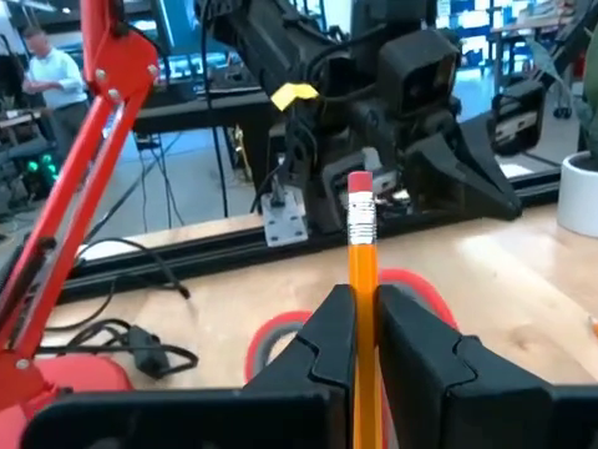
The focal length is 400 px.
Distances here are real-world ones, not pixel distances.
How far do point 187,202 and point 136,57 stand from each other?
2953 millimetres

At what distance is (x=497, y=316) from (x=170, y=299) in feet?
1.084

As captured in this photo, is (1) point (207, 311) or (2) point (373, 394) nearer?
(2) point (373, 394)

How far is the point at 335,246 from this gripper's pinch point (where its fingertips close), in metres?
0.387

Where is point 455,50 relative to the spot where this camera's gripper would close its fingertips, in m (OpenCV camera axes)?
(0.089, -0.139, 0.159)

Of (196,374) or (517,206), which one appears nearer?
(517,206)

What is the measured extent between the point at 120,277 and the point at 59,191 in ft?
0.773

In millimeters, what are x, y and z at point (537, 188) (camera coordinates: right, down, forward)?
(322, -48, 521)

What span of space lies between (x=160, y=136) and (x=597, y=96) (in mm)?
1043

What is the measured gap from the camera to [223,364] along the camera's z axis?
1.106 ft

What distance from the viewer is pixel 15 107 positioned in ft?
13.172

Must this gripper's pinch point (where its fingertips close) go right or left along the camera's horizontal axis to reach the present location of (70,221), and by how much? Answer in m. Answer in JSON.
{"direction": "left", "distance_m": 0.168}

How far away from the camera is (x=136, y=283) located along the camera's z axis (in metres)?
0.481

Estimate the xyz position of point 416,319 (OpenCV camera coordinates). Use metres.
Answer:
(0.024, 0.019, 0.080)

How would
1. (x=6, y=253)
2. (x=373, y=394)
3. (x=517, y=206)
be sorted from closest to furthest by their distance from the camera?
(x=373, y=394) → (x=517, y=206) → (x=6, y=253)

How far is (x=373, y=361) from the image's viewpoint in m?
0.097

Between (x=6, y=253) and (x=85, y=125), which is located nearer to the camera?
(x=85, y=125)

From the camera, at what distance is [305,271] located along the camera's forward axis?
455 millimetres

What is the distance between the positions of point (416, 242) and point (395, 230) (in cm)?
3.4

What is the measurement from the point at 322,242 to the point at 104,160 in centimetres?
27.1

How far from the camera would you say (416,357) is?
0.069m

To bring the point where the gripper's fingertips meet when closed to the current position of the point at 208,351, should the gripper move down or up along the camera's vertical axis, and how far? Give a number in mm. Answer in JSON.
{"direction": "down", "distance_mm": 91}

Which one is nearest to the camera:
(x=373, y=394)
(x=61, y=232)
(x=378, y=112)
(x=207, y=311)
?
(x=373, y=394)

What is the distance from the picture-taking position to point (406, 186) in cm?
29.4

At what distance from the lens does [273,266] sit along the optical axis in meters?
0.480

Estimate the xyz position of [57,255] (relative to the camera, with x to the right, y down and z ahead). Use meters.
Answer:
(-0.153, 0.020, 0.266)

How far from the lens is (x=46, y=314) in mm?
269
